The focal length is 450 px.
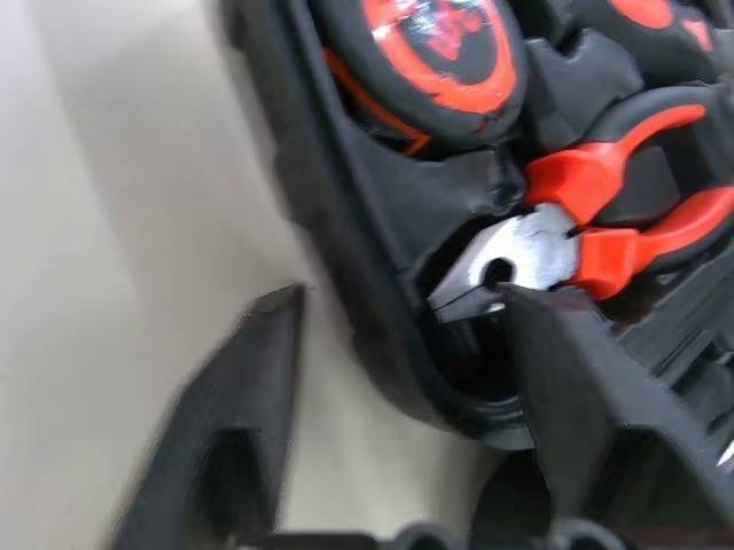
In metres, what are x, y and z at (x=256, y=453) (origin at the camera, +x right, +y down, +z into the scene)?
(-0.016, 0.025, 0.063)

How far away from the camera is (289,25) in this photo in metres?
0.087

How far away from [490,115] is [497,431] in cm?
7.2

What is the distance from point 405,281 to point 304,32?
53 mm

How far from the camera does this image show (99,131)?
0.094 metres

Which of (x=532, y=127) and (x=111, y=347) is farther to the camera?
(x=532, y=127)

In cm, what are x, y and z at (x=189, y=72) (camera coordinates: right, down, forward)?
(-4.1, -4.7, 10.3)

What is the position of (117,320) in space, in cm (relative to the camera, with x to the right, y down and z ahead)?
(-4.9, 0.9, 8.8)

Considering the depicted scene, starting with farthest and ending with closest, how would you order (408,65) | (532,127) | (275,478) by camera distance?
1. (532,127)
2. (408,65)
3. (275,478)

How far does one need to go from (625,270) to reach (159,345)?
0.115m

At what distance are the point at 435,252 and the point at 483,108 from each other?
0.036m

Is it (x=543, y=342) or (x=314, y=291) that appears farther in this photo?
(x=314, y=291)

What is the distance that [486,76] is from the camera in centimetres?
10.4

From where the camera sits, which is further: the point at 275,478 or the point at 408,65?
the point at 408,65

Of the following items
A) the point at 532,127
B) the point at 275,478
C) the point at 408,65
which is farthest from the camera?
the point at 532,127

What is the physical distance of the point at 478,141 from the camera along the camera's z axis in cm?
10.9

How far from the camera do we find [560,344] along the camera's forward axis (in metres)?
0.075

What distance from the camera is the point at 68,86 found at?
0.093 m

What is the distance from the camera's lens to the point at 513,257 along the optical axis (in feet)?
0.354

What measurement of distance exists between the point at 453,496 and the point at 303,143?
3.79 inches

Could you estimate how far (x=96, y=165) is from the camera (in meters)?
0.092

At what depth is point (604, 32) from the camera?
13.1cm

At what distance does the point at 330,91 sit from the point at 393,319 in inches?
1.85
